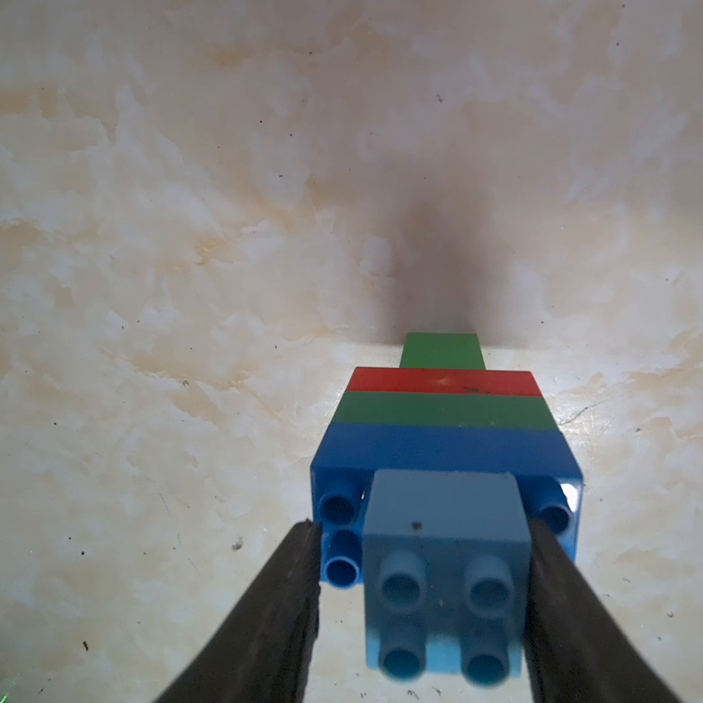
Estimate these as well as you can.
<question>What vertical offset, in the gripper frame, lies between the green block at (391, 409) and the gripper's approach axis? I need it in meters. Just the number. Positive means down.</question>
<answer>-0.008</answer>
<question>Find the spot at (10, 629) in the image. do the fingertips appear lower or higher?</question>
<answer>higher</answer>
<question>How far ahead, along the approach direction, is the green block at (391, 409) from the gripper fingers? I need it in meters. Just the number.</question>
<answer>0.038</answer>
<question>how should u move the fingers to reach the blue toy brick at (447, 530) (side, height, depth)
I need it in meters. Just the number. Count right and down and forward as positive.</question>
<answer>[+0.007, -0.016, -0.007]</answer>
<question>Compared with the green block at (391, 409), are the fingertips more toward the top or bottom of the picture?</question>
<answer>bottom</answer>
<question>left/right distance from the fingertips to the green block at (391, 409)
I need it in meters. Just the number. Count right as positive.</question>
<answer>-0.005</answer>
